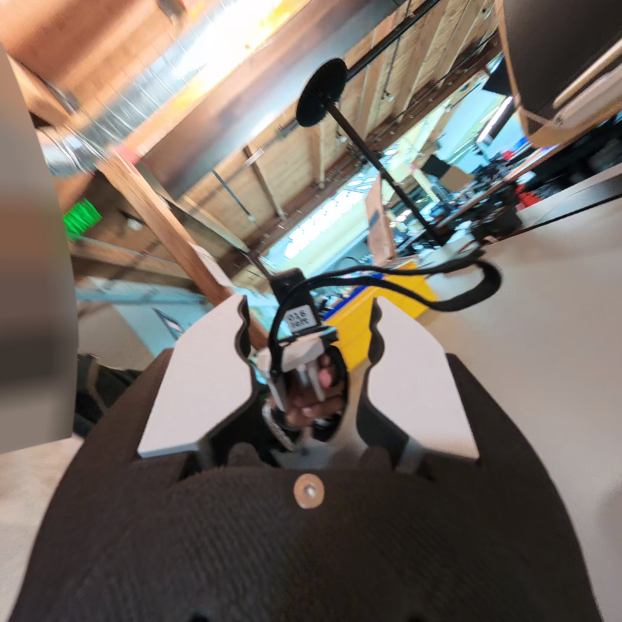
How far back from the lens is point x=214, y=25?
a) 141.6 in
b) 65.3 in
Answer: b
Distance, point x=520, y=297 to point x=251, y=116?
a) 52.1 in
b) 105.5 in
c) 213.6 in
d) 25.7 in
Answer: b
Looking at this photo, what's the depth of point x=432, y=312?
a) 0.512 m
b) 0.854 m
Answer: a
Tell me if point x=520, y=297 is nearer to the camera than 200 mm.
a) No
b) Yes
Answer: a
